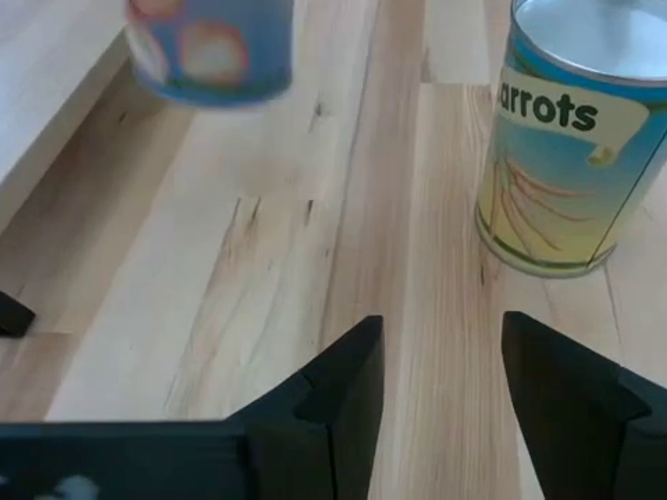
[request] Report the horizontal and vertical correction that brings the gripper in line with the blurred blue can located at (211, 49). [cm] No need to be exact.
[reply] 8 left, 7 up
[request] The blurred blue can located at (211, 49): how far in front of the fingers, along the direction the hand points? [cm] No need to be exact. Number only.
[reply] 9
